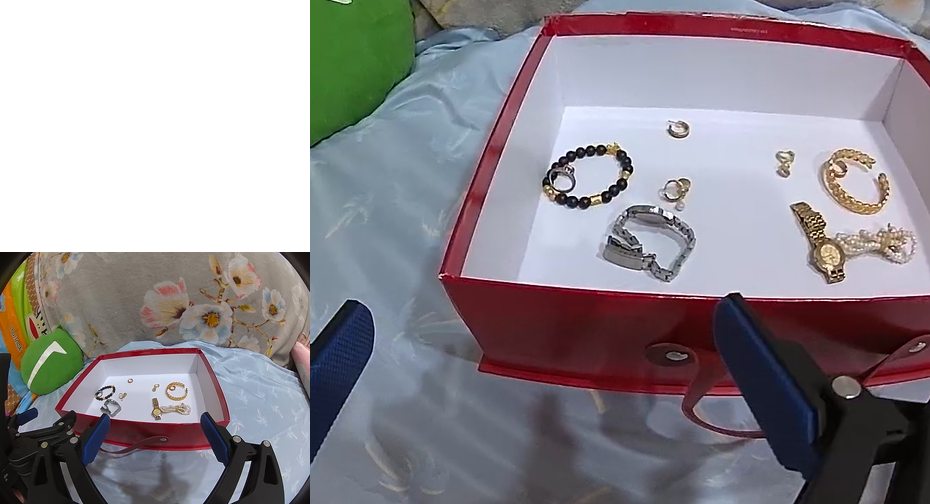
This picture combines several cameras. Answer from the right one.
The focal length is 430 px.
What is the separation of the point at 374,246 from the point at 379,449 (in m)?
0.148

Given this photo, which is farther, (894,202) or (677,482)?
(894,202)

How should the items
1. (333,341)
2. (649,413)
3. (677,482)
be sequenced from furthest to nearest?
(649,413) > (677,482) > (333,341)

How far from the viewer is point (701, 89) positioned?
1.117 ft

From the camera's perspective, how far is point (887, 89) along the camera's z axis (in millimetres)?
320

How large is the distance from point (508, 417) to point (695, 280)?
0.133 metres

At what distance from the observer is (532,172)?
0.275 metres

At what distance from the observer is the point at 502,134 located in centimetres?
21.7

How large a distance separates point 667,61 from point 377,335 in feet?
0.967

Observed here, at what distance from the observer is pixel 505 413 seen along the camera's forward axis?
20.8 cm

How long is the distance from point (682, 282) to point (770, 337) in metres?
0.164

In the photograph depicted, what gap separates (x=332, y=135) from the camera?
1.155ft

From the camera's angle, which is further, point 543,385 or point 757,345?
point 543,385

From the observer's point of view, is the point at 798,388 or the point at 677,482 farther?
the point at 677,482

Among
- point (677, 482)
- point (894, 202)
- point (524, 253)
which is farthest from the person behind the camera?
point (894, 202)

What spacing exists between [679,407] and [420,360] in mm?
144

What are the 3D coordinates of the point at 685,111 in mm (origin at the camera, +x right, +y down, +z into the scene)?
(59, -119, 355)

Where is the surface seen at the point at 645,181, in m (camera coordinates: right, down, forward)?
(0.019, -0.051, 0.308)

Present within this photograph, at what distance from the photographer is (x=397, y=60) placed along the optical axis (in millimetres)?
382

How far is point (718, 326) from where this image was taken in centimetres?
11.6

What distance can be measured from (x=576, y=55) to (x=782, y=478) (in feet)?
1.081

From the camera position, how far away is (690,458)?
19.7 centimetres

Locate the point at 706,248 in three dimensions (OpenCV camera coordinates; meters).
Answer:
(0.056, -0.001, 0.274)
